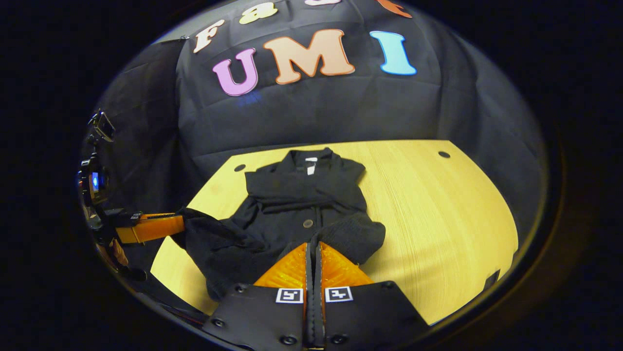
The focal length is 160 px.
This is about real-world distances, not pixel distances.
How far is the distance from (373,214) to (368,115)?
21.07 inches

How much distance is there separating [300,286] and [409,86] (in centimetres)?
81.7

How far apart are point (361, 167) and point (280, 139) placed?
483 millimetres

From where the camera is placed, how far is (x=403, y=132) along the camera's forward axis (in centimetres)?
60.5

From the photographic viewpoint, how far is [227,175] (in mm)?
555

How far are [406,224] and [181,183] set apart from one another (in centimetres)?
121.8

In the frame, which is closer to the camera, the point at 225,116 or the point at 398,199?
the point at 398,199

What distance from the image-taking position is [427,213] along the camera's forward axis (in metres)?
0.273

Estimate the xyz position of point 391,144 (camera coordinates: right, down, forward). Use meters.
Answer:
(0.329, -0.208, 0.551)

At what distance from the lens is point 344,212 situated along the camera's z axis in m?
0.318

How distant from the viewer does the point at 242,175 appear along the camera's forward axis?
53.0 cm

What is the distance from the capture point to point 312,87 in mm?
556

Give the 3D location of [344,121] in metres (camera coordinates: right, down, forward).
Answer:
(0.163, -0.350, 0.640)

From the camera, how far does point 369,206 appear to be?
328mm

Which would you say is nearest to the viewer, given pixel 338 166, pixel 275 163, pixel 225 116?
pixel 338 166

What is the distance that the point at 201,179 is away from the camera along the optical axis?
3.294 ft

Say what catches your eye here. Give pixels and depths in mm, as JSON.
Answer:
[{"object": "bench", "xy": [438, 220], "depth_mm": 250}]

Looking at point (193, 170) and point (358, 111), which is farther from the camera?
point (193, 170)
